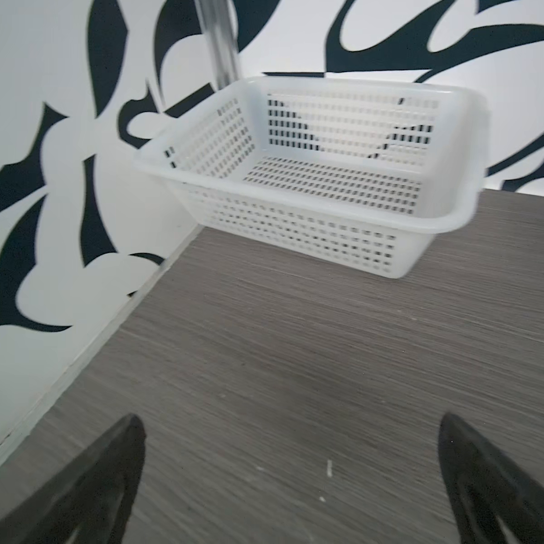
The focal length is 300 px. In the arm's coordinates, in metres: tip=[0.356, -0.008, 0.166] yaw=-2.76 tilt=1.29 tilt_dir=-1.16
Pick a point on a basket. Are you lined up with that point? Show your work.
Basket: at (337, 171)
Spot straight below the gripper: (303, 528)
Gap right in the image ≈ 0.075 m
Gap up in the image ≈ 0.401 m
Image right, in the arm's axes = (cos(yaw), sin(yaw)) = (cos(-2.76), sin(-2.76)) = (-0.928, -0.372)
Image up, in the arm's axes = (-sin(yaw), cos(yaw)) = (0.372, -0.928)
Move = gap right × image right + gap up × image up = 0.075 × (-0.928, -0.372) + 0.401 × (0.372, -0.928) = (0.080, -0.400) m
Target = tip + move = (0.356, -0.008) + (0.080, -0.400) = (0.436, -0.408) m
Distance to move = √(0.080² + (-0.400)²) = 0.408 m
Lined up (within 0.02 m)? 0.408 ≥ 0.02, so no
